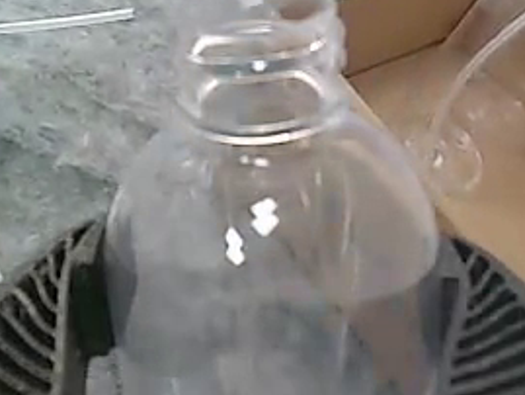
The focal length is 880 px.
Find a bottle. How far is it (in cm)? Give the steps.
Pixel: (272, 243)
Edges: (108, 267), (436, 259)
Size in the image = √((436 - 108)² + (267 - 259)²) = 328 px
Actual size ≈ 4.3 cm
Distance = focal length · actual size / size in the image = 880 · 4.3 / 328 = 11.5 cm
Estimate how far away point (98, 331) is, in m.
0.12
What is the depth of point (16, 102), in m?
0.25
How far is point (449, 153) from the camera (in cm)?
31.1
